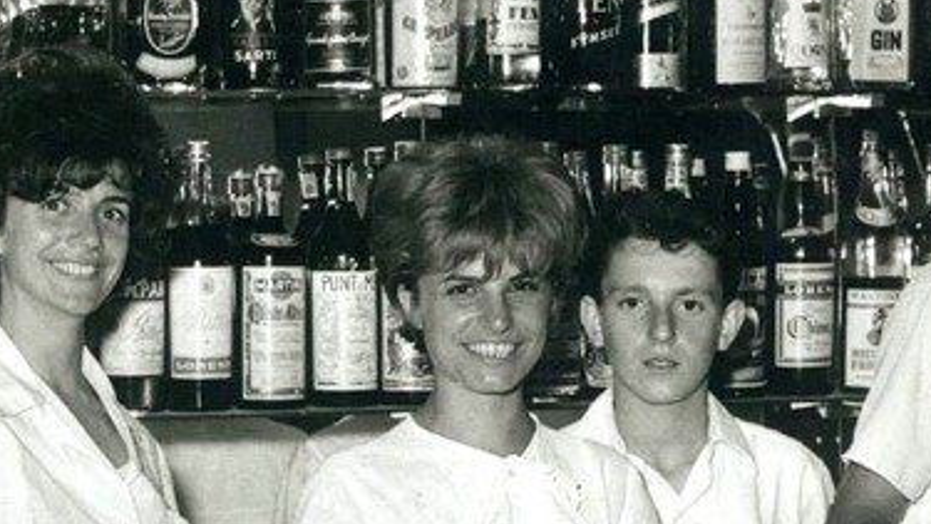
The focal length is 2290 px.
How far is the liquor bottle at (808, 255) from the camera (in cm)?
344.3
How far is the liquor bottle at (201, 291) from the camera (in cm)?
323.6
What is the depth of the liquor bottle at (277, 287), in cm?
325.8
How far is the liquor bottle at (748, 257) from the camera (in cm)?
352.3
